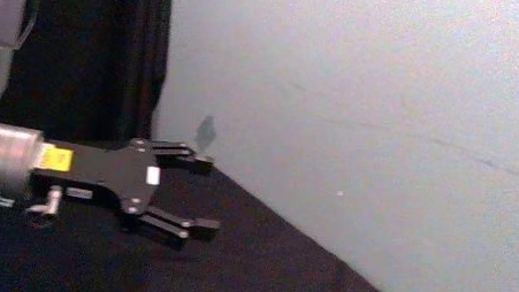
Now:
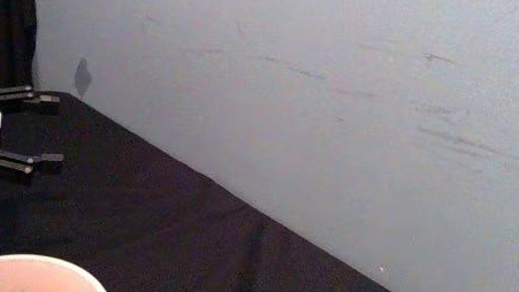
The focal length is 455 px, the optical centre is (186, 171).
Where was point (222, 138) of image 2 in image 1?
[365, 219]
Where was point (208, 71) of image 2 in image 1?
[358, 146]
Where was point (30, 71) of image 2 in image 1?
[150, 122]
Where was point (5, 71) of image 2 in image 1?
[130, 120]
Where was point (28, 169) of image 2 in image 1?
[183, 233]
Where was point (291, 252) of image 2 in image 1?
out of view
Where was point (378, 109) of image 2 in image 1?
out of view
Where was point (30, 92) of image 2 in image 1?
[185, 149]
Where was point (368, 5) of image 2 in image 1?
out of view
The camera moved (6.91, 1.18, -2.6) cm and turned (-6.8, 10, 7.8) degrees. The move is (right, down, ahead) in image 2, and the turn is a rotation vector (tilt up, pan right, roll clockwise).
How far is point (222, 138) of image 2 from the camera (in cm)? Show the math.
In image 1: (365, 219)
Lens distortion: small
Without the rotation = (365, 219) rotated by (6.8, -10, -7.8) degrees = (279, 146)
Parallax in x = 279 − 222 = 57 px
Pixels from centre = 279 − 186 = 93 px
Depth = (focal length × move right − pixels from centre × move ahead) / parallax = (455 × 6.91 − 93 × (-2.6)) / 57 = (3144.05 − (-241.8)) / 57 = 3385.85 / 57 = 59.4 cm
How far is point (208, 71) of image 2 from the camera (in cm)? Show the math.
In image 1: (358, 146)
Lens distortion: small
Without the rotation = (358, 146) rotated by (6.8, -10, -7.8) degrees = (266, 77)
Parallax in x = 266 − 208 = 58 px
Pixels from centre = 266 − 186 = 80 px
Depth = (focal length × move right − pixels from centre × move ahead) / parallax = (455 × 6.91 − 80 × (-2.6)) / 58 = (3144.05 − (-208)) / 58 = 3352.05 / 58 = 57.8 cm
